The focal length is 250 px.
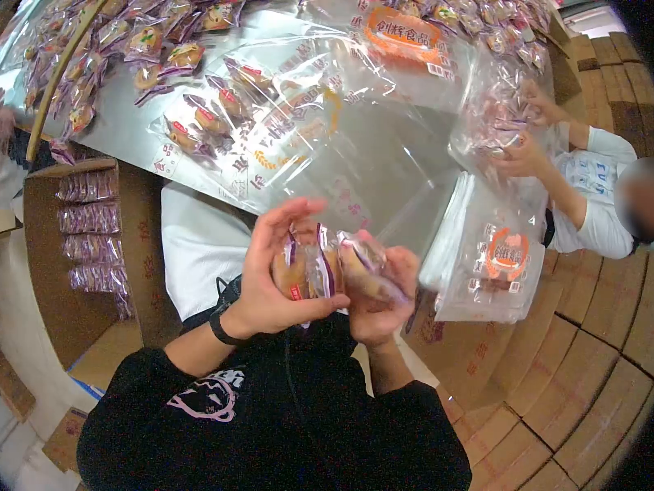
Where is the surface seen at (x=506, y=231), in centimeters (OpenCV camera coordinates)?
(42.7, -3.2, 48.4)

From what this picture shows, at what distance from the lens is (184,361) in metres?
0.281

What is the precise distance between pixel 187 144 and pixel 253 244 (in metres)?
0.201

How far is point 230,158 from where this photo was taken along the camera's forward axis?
364 mm

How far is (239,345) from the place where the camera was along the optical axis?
1.002 feet

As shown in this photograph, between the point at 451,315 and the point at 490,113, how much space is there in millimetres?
486

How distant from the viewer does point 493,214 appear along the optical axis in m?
0.474

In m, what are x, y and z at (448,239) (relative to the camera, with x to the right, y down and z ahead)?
(0.243, -0.011, 0.460)

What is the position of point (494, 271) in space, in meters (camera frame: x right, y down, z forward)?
(0.395, 0.062, 0.495)

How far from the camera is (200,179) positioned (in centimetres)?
35.7

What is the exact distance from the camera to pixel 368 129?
1.337 ft

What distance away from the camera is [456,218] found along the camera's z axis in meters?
0.454

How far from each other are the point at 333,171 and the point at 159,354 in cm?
40.5

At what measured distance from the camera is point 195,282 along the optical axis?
433 millimetres

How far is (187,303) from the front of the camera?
433mm
